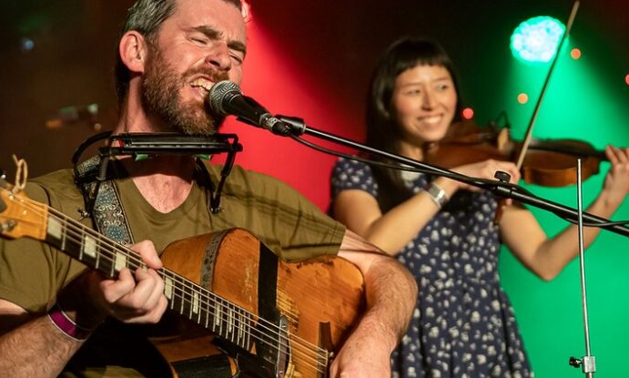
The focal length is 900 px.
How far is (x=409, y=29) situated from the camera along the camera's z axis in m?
5.20

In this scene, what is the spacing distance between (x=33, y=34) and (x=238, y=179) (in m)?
2.16

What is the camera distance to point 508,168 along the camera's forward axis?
382 centimetres

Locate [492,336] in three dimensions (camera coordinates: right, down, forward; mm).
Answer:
(694, 578, 3566)

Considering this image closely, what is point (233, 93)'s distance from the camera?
7.15 feet

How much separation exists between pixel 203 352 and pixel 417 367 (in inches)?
63.9

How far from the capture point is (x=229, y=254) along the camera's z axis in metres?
2.13

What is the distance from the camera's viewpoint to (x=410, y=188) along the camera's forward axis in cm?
393

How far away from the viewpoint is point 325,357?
2393 mm

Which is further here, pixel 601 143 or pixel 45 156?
pixel 601 143

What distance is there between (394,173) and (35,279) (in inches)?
84.4

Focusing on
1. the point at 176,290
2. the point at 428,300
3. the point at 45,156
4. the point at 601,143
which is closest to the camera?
the point at 176,290

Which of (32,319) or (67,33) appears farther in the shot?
(67,33)

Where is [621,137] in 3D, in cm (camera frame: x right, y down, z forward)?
(172, -29, 517)

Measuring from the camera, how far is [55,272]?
84.6 inches

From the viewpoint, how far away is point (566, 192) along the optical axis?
514 centimetres

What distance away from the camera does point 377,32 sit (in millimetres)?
5115

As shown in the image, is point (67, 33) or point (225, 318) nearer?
point (225, 318)

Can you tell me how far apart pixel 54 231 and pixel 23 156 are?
117 inches

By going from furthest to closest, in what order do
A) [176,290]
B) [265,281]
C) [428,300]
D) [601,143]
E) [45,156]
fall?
[601,143] → [45,156] → [428,300] → [265,281] → [176,290]

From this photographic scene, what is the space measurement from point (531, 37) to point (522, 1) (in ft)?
0.76

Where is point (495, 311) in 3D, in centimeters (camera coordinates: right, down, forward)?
(72, 49, 363)

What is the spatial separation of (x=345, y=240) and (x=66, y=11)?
237cm
